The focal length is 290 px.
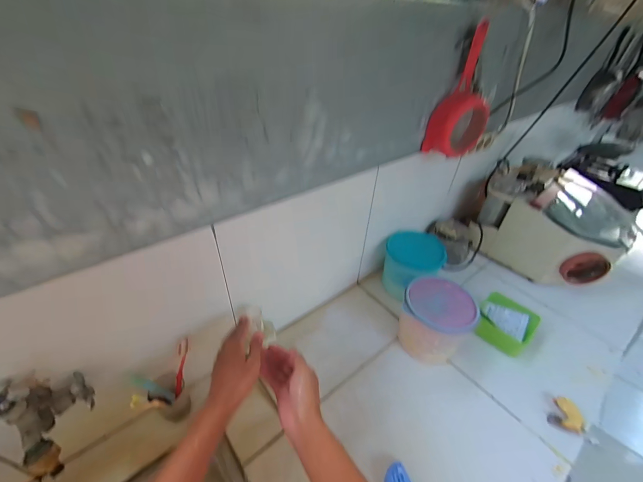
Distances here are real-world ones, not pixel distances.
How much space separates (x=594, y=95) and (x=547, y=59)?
28.47 inches

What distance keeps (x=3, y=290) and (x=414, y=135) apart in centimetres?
76.9

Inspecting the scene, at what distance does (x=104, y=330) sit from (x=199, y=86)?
45.2cm

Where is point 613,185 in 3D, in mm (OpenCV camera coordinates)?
(1418, -269, 1412)

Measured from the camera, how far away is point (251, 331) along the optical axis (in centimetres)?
49.7

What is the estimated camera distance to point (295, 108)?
0.460m

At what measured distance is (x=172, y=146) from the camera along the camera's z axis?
1.242 feet

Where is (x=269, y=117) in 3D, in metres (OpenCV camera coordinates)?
(-0.079, -0.187, 0.439)

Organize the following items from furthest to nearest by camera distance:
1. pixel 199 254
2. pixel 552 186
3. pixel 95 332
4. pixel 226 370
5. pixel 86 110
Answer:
pixel 552 186 > pixel 199 254 > pixel 95 332 > pixel 226 370 > pixel 86 110

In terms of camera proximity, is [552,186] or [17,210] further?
[552,186]

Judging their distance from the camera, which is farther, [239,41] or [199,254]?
[199,254]

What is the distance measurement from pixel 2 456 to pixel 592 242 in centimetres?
135.7

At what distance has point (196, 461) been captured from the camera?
0.326 meters

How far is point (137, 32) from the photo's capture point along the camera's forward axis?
30.3cm

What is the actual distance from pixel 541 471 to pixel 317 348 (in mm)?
493

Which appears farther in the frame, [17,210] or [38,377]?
[38,377]

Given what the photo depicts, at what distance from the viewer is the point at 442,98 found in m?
0.689

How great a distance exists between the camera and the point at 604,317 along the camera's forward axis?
0.930 metres

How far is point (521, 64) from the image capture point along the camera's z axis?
76.9 cm

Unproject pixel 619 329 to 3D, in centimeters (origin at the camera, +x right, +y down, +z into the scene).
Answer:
(95.7, 28.3, 93.2)

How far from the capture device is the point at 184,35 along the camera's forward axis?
33.0cm

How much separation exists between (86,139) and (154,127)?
2.78 inches

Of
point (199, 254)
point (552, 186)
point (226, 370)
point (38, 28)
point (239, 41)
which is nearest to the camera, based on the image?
point (38, 28)
